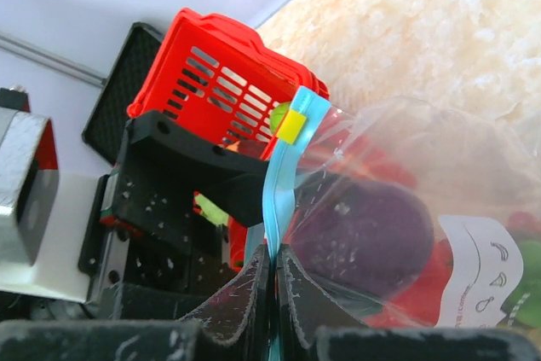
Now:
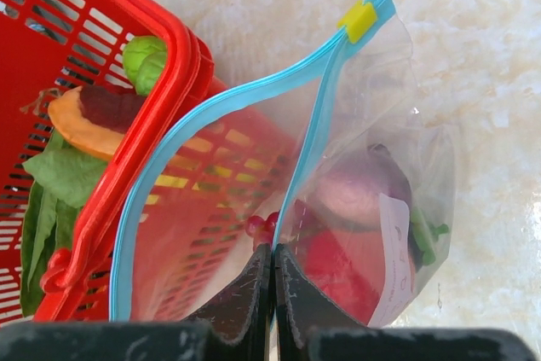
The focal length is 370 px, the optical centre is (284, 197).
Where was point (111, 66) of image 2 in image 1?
[261, 127]
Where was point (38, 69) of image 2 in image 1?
[212, 131]
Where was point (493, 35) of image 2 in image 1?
out of view
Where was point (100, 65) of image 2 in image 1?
[253, 126]
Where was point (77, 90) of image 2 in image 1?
[236, 144]
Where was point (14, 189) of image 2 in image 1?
hidden
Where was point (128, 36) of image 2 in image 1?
[274, 103]
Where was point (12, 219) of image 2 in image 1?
hidden
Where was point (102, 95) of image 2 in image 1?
[253, 145]
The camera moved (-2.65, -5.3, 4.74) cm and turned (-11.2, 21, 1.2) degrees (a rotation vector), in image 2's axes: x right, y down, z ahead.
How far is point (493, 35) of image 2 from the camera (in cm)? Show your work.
In image 1: out of view, so can't triangulate
Estimated depth ≈ 33.2 cm
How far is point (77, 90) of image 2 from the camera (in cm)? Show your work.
In image 1: (236, 144)
Lens distortion: small
Without the rotation = (236, 144) rotated by (11.2, -21, -1.2) degrees = (74, 57)
Disparity in y = 57 - 90 = -33 px
Pixels from centre = 57 - 197 = -140 px
Depth = (focal length · move down - pixels from centre · move ahead) / disparity = (370 · (-5.3) - (-140) · 4.74) / (-33) = (-1961 - (-663.6)) / (-33) = -1297.4 / (-33) = 39.3 cm
